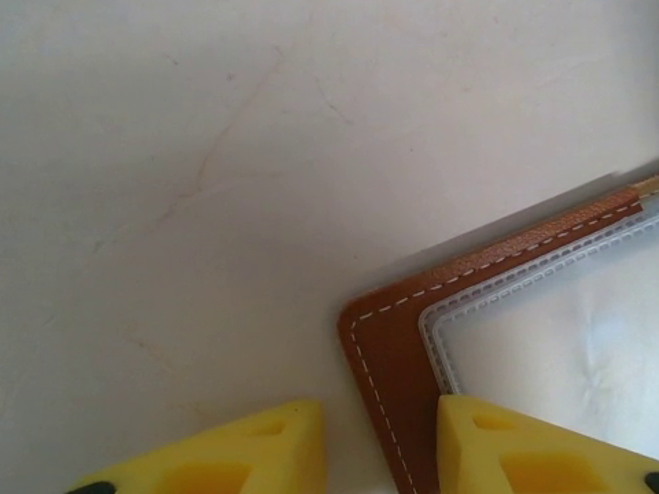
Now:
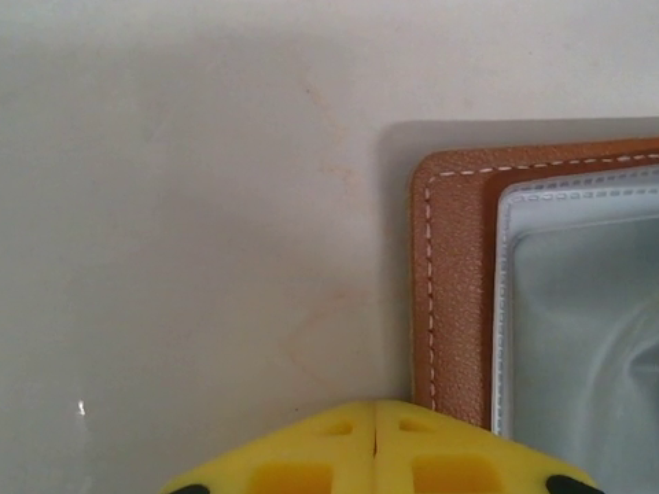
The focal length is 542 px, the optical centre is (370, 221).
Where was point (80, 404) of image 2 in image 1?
out of view
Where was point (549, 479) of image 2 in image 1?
on the gripper
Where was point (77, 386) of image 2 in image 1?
out of view
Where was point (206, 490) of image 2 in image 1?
on the gripper
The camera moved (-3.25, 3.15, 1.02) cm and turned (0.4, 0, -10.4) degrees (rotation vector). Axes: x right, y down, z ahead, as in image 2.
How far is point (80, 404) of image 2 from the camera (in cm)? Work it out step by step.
Match in image 1: out of view, so can't triangulate
Estimated depth ~ 7.5 cm
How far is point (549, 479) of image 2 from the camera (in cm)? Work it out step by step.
Match in image 1: it moves with the camera, so can't triangulate
Estimated depth ~ 6.2 cm
